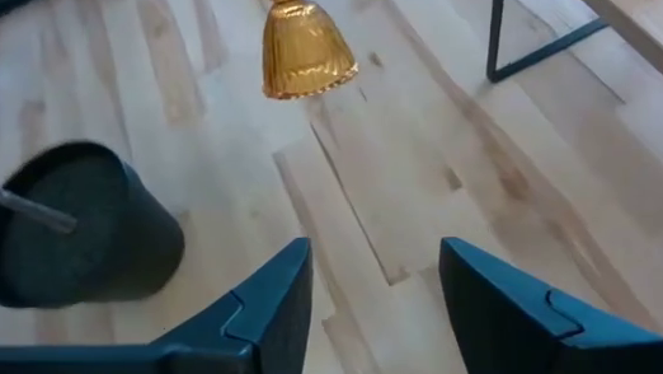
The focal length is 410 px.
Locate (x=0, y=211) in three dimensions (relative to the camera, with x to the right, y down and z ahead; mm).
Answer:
(-242, 18, 307)

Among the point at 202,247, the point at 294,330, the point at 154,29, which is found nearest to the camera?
the point at 294,330

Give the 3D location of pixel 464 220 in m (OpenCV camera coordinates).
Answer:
(0.101, 0.025, 0.308)

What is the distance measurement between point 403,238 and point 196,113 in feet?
0.81

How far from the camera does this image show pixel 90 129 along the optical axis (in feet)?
1.48

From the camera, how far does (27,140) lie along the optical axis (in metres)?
0.47

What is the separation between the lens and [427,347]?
0.28 meters

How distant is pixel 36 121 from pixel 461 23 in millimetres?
477

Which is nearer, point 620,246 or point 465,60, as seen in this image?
point 620,246

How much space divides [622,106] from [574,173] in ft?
0.23

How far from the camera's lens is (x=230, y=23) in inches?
18.27

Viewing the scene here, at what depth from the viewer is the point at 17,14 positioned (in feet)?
1.91

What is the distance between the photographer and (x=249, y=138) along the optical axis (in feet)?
1.29

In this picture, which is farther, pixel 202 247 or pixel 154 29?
pixel 154 29

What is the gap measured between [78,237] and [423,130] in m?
0.28

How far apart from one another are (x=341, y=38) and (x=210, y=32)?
9.90 inches

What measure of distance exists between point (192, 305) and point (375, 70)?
0.26 m

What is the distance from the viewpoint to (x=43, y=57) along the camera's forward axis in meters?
0.53

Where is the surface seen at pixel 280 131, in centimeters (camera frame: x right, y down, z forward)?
(-4.7, -5.2, 38.6)

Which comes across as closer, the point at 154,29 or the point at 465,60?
the point at 465,60

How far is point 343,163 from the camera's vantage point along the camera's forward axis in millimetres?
355

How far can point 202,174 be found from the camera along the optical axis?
0.39 m

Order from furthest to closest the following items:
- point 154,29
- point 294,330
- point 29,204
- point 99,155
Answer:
1. point 154,29
2. point 99,155
3. point 29,204
4. point 294,330
